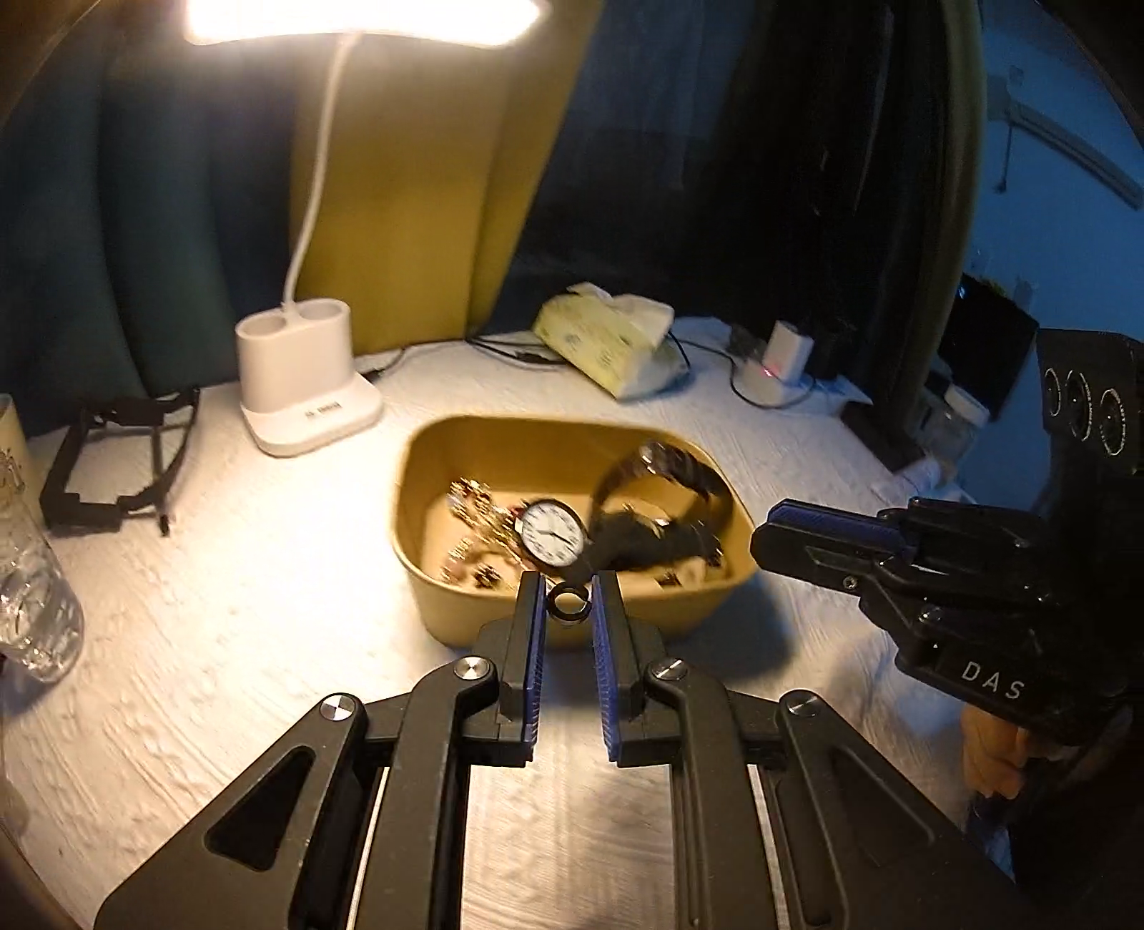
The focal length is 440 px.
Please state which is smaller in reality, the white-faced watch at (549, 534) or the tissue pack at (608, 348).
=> The white-faced watch
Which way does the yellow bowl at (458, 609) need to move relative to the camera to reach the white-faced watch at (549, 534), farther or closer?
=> Farther
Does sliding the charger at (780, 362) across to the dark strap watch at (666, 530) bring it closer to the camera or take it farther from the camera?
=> Closer
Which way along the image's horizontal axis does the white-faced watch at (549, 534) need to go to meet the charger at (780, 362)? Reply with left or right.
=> Right
